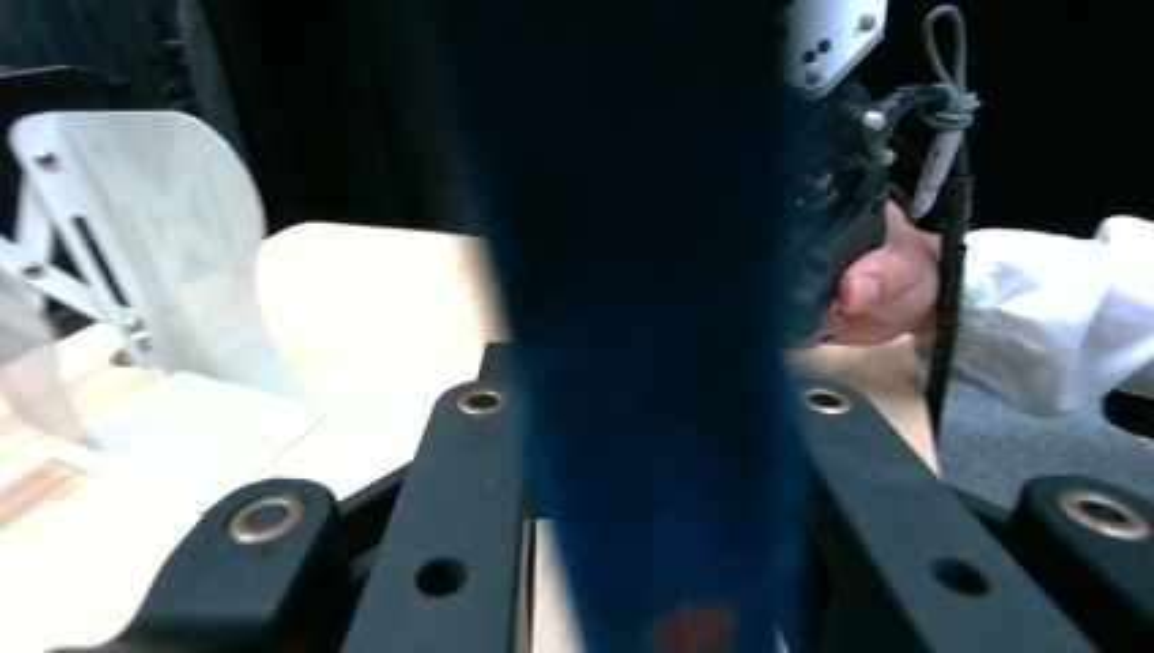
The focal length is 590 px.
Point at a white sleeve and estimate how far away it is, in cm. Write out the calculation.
Pixel: (1049, 327)
Opposite edges: (1053, 235), (1053, 412)
Size in pixels = 412 - 235 = 177 px
True size ≈ 9.3 cm
Depth = focal length * true size / size in pixels = 590 * 9.3 / 177 = 31.0 cm
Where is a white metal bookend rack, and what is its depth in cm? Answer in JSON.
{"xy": [148, 259], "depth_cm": 35.1}
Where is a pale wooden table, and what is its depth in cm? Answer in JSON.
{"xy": [368, 314], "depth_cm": 46.1}
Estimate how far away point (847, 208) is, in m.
0.23
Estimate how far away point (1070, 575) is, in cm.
5.7
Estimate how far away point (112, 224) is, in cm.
34.6
